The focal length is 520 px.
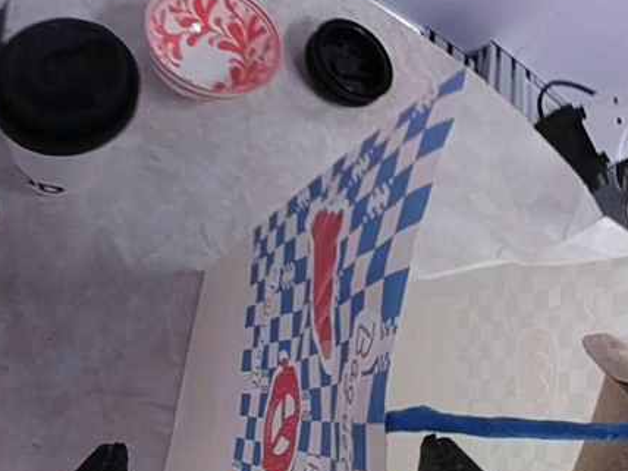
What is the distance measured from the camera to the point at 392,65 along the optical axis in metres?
0.499

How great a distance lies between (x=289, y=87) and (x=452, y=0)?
314mm

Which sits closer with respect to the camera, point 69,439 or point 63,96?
point 63,96

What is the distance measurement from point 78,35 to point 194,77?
16.0 cm

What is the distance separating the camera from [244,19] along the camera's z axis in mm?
418

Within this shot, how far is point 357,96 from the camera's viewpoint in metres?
0.476

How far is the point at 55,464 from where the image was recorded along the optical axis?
29.1cm

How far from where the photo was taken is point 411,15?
66.8 centimetres

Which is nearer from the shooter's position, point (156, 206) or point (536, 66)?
point (156, 206)

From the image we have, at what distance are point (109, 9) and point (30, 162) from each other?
0.208 meters

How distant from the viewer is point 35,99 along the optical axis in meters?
0.237

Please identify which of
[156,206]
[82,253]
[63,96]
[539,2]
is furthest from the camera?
[539,2]

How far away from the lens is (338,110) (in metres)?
0.489

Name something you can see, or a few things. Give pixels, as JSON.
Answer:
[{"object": "blue handle", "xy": [533, 423]}]

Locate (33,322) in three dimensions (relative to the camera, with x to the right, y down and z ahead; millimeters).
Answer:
(-188, 61, 311)

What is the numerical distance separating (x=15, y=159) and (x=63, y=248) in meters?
0.079

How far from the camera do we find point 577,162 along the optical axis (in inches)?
17.39

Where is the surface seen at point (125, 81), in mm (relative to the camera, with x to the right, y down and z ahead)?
(-104, -85, 265)
